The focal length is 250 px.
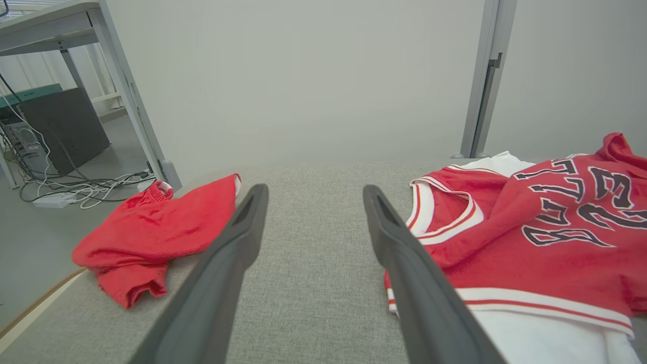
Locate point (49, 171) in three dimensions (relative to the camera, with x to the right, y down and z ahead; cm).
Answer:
(-162.1, -3.2, 138.1)

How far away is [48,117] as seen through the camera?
1308mm

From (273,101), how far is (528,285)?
2.204 ft

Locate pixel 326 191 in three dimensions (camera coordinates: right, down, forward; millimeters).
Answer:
(4, 22, 358)

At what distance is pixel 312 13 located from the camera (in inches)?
22.97

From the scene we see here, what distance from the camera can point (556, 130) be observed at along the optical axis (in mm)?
628

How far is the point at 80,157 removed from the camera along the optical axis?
59.18 inches

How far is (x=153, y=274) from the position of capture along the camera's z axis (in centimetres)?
22.2

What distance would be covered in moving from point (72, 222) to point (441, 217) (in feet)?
4.722

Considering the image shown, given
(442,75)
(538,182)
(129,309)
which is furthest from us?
(442,75)

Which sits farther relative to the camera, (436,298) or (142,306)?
(142,306)

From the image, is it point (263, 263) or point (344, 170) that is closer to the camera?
point (263, 263)

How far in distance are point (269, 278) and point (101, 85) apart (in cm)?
347.9

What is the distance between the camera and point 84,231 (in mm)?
960

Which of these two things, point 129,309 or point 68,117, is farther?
point 68,117

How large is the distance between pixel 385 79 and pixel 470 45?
204 mm

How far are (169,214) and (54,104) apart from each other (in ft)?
5.852

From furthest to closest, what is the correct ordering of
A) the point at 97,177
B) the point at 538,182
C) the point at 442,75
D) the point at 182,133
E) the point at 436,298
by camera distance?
the point at 97,177
the point at 182,133
the point at 442,75
the point at 538,182
the point at 436,298

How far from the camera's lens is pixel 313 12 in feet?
1.911

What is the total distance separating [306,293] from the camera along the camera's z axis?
8.51 inches

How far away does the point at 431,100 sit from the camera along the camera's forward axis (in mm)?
639

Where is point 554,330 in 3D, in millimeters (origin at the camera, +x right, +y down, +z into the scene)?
(159, 107, 163)

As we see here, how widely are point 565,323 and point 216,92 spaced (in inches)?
32.09
